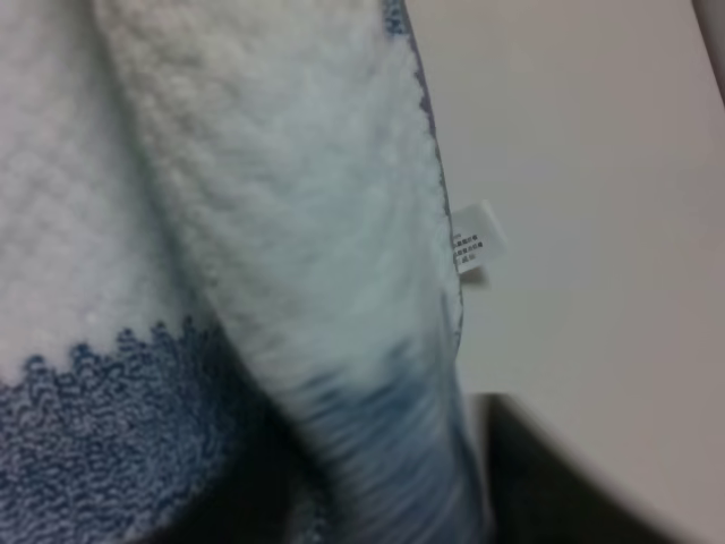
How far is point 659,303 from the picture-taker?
0.288 meters

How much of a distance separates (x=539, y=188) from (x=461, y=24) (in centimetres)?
6.6

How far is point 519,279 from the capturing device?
10.04 inches

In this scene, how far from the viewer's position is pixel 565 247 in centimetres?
26.6

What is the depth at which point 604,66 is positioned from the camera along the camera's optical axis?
0.890 feet

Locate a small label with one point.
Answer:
(476, 240)

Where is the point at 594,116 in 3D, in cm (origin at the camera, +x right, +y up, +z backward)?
(8.9, 6.0, -27.0)

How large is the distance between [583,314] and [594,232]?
0.032m

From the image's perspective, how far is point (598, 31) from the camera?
0.884 ft

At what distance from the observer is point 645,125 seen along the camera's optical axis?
0.281 meters

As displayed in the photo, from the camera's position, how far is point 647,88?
0.281 m

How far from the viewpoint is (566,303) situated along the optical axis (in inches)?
10.51

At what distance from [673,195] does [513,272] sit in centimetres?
8.8

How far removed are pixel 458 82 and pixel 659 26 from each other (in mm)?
100

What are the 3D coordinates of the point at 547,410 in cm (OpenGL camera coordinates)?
(7.0, -5.3, -26.4)
